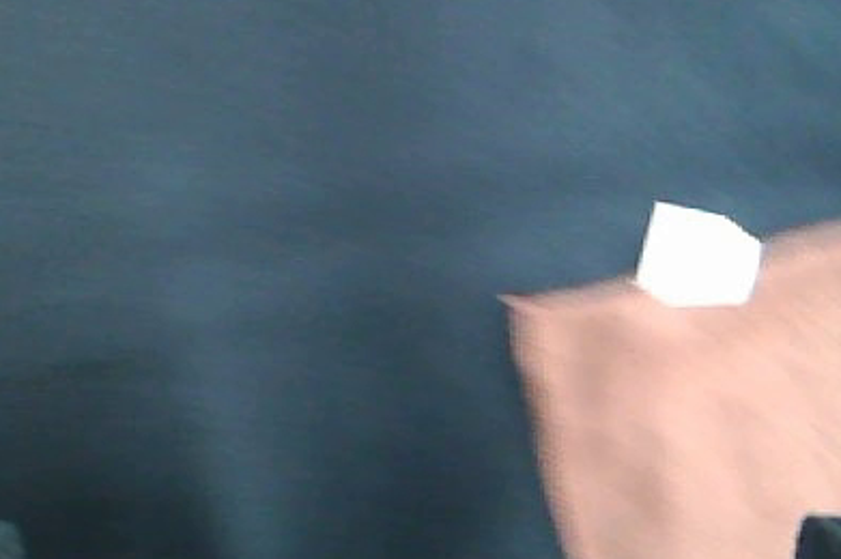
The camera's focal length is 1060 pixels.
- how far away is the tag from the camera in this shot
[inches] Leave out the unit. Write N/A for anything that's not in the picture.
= 16.4
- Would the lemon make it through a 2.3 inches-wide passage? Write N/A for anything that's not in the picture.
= N/A
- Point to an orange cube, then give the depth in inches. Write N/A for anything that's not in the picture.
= N/A
